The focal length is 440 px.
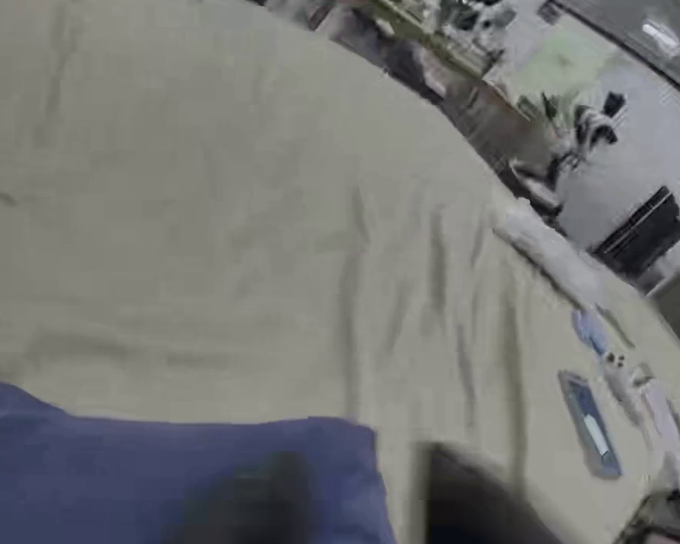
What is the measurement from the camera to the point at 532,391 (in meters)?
0.44

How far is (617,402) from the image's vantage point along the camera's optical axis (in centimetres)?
57.5

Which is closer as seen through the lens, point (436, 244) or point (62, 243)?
point (62, 243)

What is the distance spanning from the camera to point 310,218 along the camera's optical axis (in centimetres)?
40.5

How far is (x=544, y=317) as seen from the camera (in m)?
0.61

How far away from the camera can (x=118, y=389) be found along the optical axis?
194 mm

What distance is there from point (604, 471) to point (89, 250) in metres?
0.55

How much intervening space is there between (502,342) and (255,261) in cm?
30.5

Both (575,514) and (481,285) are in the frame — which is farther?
(481,285)

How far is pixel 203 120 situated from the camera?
402 millimetres

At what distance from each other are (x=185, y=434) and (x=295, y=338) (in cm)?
11.0

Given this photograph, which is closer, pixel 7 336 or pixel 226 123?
pixel 7 336

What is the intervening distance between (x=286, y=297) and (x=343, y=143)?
0.33 m

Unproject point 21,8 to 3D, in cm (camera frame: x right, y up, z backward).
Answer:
(-33.6, 26.8, -32.3)

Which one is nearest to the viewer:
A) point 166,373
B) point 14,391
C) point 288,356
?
point 14,391

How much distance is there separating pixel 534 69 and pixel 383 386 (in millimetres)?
5823

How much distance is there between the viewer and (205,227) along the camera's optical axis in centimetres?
31.1

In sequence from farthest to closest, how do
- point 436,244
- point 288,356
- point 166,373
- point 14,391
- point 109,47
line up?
point 436,244, point 109,47, point 288,356, point 166,373, point 14,391

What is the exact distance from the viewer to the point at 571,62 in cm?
452.1

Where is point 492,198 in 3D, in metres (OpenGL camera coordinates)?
(0.315, 0.151, -0.868)

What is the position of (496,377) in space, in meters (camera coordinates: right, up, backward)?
(0.158, -0.109, -0.421)

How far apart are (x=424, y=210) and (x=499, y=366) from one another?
0.806 feet

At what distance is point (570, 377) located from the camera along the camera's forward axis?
51.6 cm
